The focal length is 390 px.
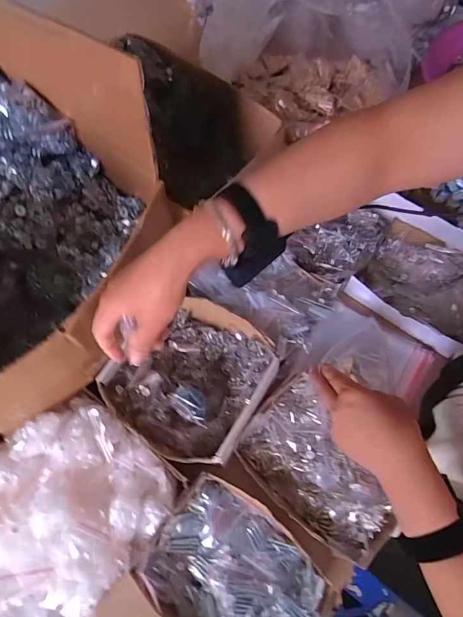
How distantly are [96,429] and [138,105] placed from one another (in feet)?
1.268

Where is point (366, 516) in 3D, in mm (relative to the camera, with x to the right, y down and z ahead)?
(176, 271, 480)

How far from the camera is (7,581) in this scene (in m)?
0.404

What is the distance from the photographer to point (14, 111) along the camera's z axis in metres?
0.506

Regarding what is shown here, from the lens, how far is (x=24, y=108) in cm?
50.7

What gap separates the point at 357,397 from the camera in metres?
0.383

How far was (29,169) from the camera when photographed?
0.548 meters

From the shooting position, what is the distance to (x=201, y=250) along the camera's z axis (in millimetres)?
353

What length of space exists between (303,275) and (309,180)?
299 mm

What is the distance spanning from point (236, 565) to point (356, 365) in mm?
321

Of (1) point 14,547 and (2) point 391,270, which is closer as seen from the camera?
(1) point 14,547

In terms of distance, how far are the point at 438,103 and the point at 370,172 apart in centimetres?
6.8

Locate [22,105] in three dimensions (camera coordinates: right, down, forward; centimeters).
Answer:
(-26.4, -25.5, 51.5)

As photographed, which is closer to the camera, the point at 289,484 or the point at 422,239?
the point at 289,484

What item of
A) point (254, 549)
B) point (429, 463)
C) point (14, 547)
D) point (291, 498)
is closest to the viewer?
point (429, 463)

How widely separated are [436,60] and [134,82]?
0.774m

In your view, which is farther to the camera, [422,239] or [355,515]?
[422,239]

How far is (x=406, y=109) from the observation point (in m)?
0.328

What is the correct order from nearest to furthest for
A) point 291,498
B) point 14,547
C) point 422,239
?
point 14,547
point 291,498
point 422,239

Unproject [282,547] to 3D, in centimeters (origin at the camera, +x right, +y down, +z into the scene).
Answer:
(6.7, 31.4, 48.1)

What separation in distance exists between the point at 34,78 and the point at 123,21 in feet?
2.962

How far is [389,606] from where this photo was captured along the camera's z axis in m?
0.944

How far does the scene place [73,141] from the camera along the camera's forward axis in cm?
56.0
